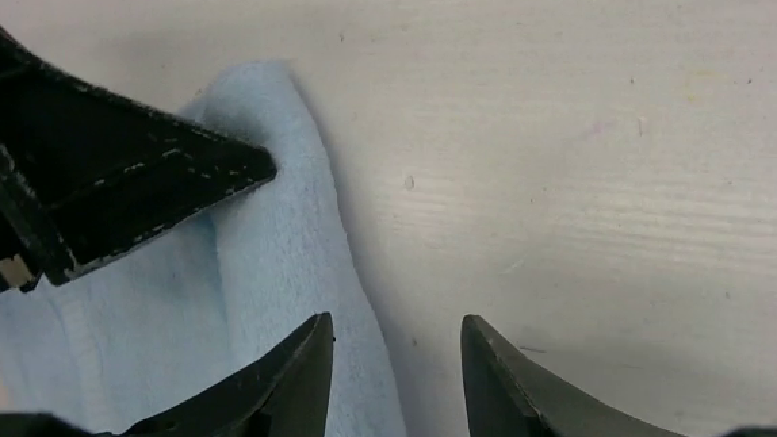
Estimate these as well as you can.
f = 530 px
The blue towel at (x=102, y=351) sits 8.1 inches from the gripper's fingertips.
